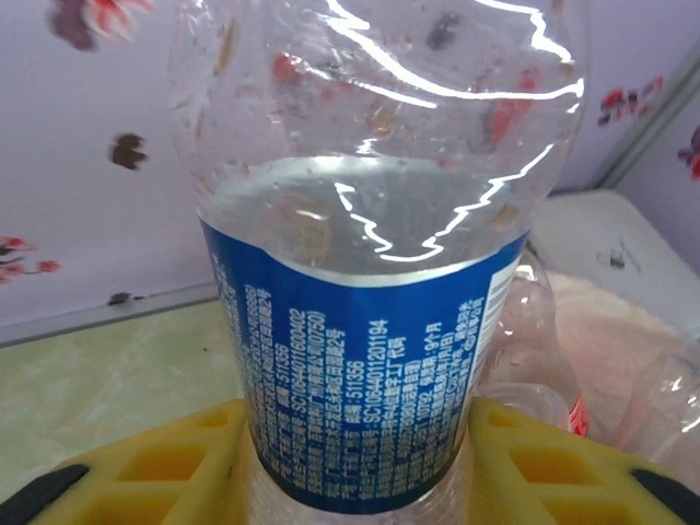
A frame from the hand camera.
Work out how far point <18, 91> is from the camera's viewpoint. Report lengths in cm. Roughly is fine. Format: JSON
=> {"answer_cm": 33}
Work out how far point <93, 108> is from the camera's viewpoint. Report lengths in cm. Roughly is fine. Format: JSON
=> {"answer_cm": 37}
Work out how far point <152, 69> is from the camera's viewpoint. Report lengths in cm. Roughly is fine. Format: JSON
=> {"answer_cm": 36}
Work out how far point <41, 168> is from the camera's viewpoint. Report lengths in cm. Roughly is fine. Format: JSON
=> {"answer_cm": 39}
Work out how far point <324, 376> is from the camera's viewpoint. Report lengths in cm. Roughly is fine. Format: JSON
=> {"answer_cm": 6}
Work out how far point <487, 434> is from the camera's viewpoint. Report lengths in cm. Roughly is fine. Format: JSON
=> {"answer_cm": 7}
